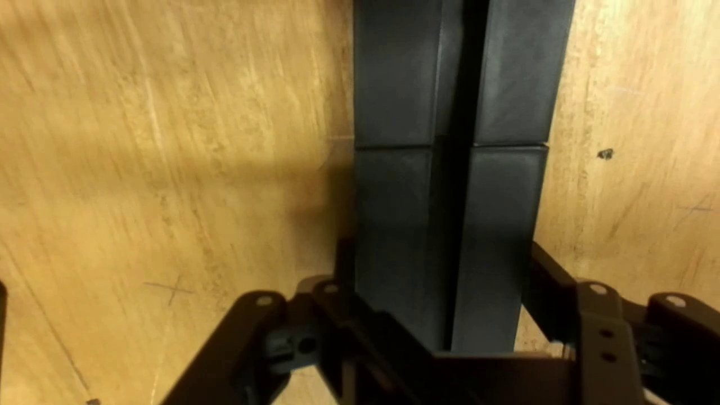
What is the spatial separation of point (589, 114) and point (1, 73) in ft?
0.642

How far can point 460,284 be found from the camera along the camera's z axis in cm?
14.6

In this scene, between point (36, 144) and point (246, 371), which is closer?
point (246, 371)

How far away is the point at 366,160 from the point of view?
127mm

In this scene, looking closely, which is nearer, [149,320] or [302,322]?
[302,322]

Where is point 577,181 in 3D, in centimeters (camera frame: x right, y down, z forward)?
(8.3, -0.9, 15.9)

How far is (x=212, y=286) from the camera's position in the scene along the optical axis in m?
0.169

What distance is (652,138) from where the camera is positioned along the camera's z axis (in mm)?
154

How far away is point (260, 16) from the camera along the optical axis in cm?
12.8

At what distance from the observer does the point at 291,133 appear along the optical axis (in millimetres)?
144

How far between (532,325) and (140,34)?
0.192 meters

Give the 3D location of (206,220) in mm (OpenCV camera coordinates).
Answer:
(-59, 6, 156)

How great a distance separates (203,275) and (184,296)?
1.3cm

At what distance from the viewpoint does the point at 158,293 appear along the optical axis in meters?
0.168

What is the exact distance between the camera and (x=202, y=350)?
9.3 cm

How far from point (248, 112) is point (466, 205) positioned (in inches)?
3.10

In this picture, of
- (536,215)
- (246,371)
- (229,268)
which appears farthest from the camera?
(229,268)

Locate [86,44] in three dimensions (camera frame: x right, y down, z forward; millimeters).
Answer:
(-85, -50, 128)

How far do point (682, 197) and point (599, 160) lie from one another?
42 mm

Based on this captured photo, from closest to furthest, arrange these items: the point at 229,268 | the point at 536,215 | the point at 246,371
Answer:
1. the point at 246,371
2. the point at 536,215
3. the point at 229,268

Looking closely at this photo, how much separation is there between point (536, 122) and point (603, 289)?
0.175 feet

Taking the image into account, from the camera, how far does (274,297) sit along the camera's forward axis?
114mm

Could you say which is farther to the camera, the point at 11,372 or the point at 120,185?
the point at 11,372
